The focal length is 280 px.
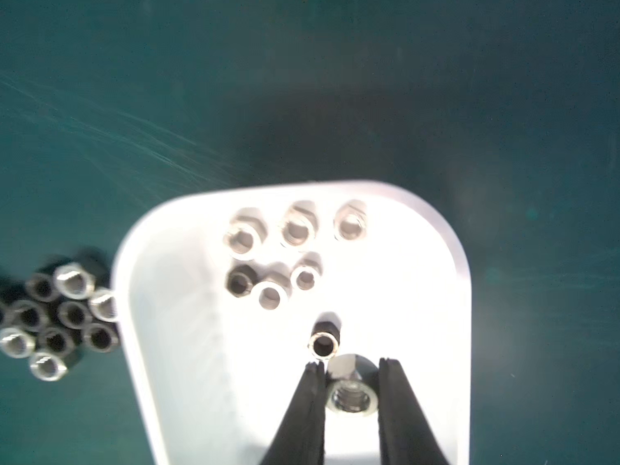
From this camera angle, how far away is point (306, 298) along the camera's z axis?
19.6cm

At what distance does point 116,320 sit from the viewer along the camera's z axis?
0.695ft

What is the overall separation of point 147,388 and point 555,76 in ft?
0.921

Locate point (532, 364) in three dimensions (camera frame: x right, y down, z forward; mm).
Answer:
(164, 90, 187)

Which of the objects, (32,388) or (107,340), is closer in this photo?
(107,340)

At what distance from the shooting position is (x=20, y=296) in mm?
224

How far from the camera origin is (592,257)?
16.7cm

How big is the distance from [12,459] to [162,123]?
304 mm

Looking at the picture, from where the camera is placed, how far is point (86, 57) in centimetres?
18.7

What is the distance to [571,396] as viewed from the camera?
7.40 inches

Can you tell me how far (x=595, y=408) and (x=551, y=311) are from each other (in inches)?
3.41

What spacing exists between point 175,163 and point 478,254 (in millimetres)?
210

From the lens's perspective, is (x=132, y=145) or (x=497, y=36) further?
(x=132, y=145)

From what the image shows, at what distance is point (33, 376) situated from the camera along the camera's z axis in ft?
0.809

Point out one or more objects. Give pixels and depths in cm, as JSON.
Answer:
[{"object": "worktop", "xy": [545, 118], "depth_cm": 15.5}, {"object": "storage box", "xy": [147, 298], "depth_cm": 15.0}]

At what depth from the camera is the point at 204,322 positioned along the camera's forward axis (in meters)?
0.194

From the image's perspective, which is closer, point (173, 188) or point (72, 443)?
point (173, 188)

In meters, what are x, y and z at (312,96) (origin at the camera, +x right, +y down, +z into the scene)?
(0.003, -0.079, 0.173)
